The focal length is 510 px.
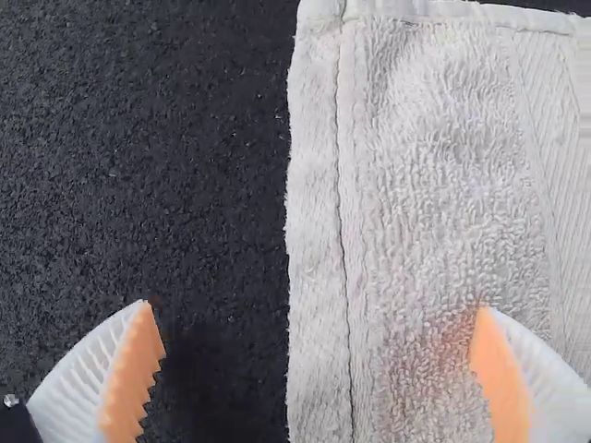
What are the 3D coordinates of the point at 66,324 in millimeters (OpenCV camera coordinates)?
(-66, 25, 116)

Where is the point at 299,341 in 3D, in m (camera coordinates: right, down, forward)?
(-0.004, 0.025, 0.115)

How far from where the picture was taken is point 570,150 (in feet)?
0.410

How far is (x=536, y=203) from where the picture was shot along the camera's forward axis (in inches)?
4.82

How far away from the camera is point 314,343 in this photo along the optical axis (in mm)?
115

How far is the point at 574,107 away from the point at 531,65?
1.8 cm

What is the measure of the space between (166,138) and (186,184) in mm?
15

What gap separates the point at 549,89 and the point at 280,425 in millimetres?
118

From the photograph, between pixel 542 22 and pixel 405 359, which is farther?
pixel 542 22

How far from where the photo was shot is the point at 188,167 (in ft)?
0.414

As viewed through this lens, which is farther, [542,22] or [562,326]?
[542,22]

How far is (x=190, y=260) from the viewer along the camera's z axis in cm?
12.0

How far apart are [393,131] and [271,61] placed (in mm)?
40

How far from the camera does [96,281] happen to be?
0.119m

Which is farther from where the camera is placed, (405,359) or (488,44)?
(488,44)

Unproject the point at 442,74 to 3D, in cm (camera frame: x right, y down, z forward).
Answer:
(3.4, -4.3, 13.1)

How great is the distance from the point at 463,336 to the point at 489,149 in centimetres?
4.9

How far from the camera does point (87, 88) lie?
0.133 meters

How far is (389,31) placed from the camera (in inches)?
5.34

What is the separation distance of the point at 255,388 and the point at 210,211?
4.4 cm

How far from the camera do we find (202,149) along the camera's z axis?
12.7 cm
